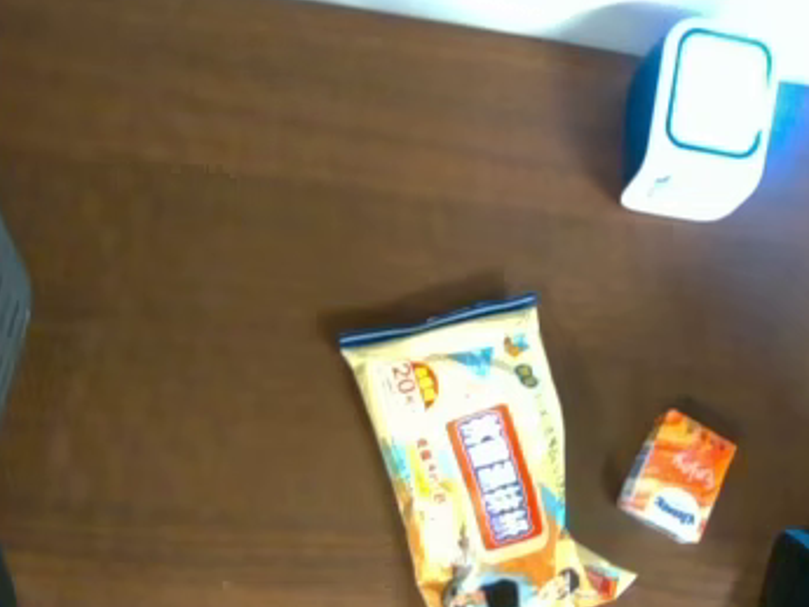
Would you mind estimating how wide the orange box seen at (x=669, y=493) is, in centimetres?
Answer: roughly 5.8cm
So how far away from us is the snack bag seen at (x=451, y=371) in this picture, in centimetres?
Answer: roughly 50.0cm
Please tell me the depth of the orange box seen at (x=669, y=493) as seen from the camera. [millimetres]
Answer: roughly 513mm
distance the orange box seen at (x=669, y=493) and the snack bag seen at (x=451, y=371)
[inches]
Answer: roughly 6.7in
